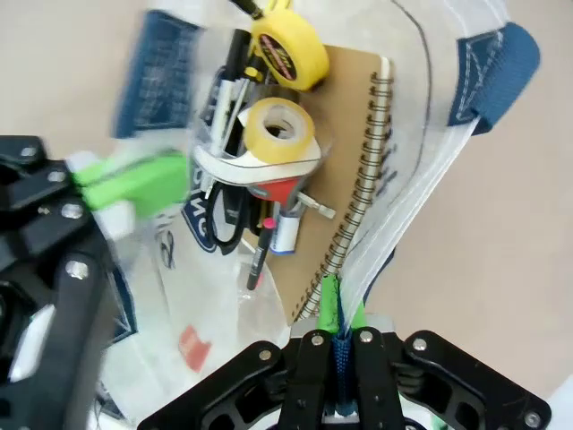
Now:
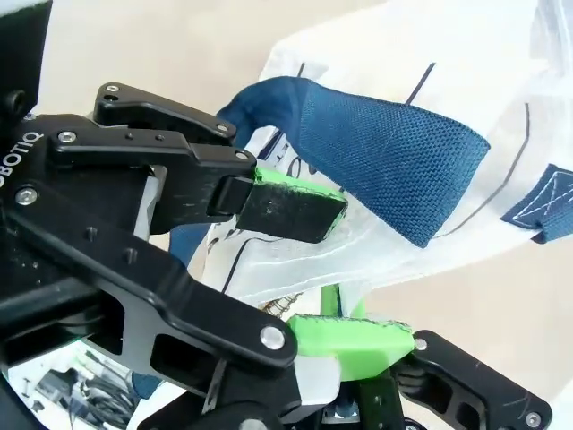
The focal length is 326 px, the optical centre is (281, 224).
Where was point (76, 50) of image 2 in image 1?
[38, 62]
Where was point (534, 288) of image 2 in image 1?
[539, 245]
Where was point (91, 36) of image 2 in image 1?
[49, 46]
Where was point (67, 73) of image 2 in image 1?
[33, 85]
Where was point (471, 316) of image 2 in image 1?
[469, 281]
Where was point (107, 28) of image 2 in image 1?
[62, 36]
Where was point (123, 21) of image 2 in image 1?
[74, 27]
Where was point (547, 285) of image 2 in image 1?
[555, 241]
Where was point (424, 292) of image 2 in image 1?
[411, 258]
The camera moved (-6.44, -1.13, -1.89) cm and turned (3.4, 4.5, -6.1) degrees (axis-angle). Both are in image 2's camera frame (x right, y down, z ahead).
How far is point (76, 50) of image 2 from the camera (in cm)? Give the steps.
Match in image 1: (38, 62)
Lens distortion: too large to triangulate
Estimated depth: about 32.4 cm
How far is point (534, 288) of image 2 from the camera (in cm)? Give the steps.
Match in image 1: (539, 245)
Lens distortion: too large to triangulate
Estimated depth: about 35.7 cm
